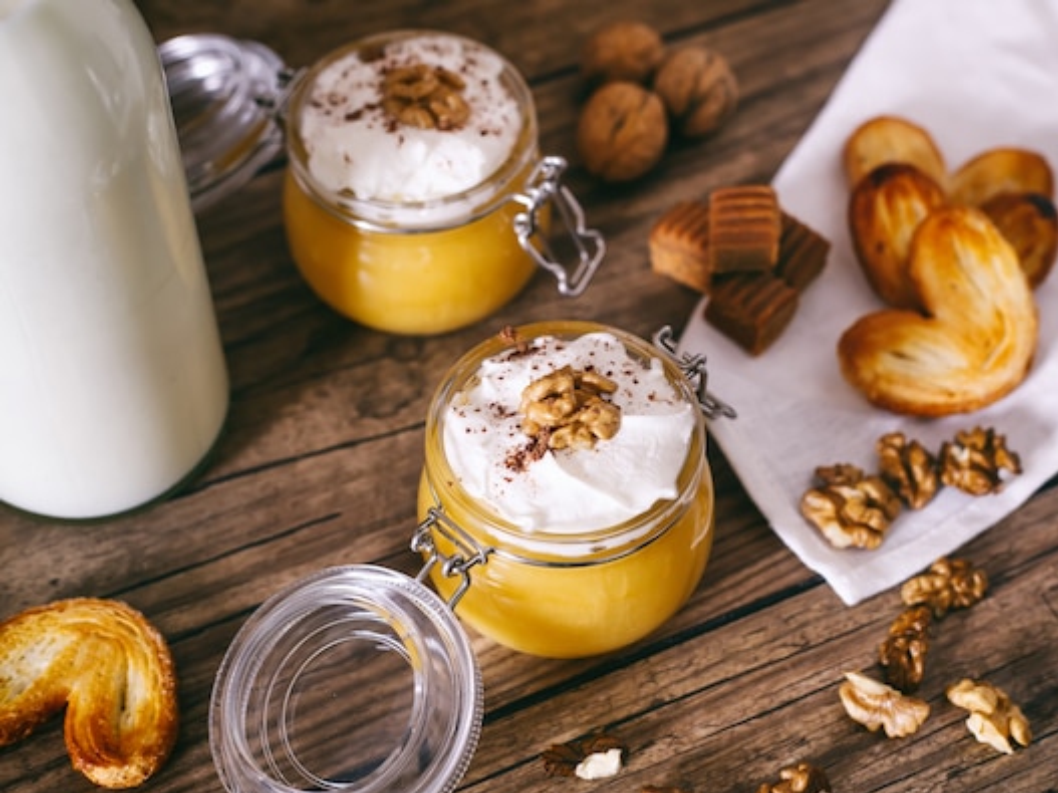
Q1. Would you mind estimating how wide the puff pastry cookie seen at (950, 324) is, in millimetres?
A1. Roughly 66 mm.

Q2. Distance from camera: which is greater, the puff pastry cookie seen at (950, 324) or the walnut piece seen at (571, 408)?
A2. The puff pastry cookie is farther.

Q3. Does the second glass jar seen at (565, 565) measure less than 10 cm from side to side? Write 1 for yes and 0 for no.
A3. 1

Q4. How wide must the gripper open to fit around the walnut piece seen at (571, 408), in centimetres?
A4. I'd estimate 2.7 cm.

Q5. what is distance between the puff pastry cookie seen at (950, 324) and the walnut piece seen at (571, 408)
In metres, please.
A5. roughly 0.160 m

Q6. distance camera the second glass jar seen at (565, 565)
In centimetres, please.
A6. It's 57.4 cm away.

